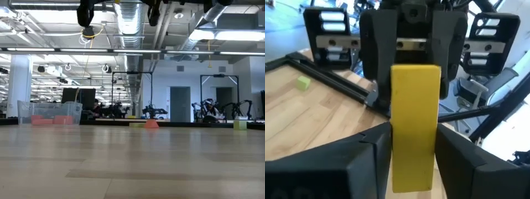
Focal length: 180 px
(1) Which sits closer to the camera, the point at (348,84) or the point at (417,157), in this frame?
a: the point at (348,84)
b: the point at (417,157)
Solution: b
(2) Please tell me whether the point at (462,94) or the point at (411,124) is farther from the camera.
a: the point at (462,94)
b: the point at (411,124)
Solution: a
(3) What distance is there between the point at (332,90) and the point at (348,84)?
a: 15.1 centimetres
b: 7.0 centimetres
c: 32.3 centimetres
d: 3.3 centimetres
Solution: b
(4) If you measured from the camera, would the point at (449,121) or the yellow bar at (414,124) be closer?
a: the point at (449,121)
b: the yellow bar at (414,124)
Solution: b
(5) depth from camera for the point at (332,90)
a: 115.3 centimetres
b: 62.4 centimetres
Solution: b
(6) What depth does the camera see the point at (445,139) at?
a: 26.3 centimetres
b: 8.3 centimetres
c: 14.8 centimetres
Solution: b
